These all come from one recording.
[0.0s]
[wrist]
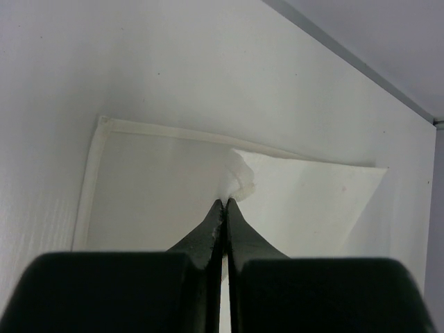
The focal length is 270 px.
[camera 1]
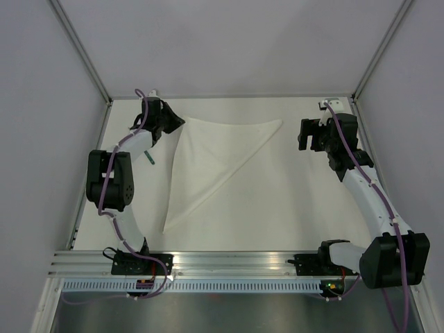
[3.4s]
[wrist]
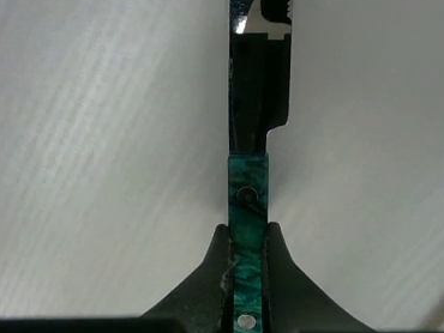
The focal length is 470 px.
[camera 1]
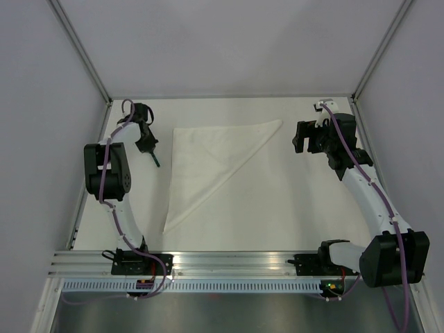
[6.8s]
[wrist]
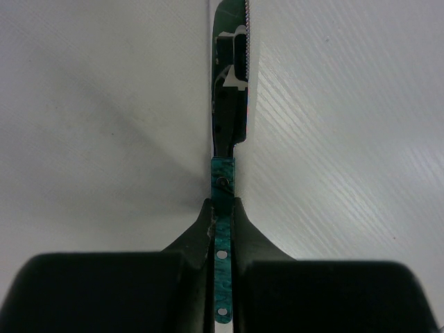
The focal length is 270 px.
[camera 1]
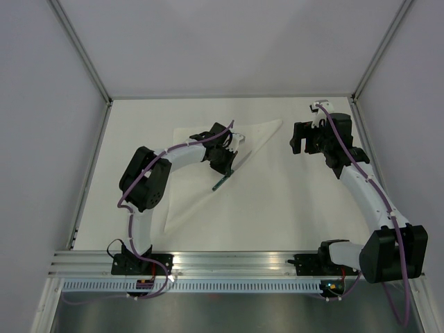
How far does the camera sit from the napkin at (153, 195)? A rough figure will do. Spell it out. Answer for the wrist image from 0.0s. Twenty-four centimetres
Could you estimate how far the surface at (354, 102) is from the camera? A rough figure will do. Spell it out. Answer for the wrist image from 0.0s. Forty-three centimetres
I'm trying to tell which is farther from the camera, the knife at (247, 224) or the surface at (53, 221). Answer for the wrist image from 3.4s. The surface at (53, 221)
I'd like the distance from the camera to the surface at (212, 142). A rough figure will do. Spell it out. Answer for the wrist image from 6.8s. Thirteen centimetres
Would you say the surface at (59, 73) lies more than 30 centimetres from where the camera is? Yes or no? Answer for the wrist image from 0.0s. No
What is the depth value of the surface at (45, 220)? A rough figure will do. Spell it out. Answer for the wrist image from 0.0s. Nineteen centimetres
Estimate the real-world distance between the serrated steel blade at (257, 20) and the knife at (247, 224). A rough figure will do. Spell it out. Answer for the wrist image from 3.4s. Five centimetres
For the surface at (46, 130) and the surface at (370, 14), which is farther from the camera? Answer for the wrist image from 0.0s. The surface at (370, 14)
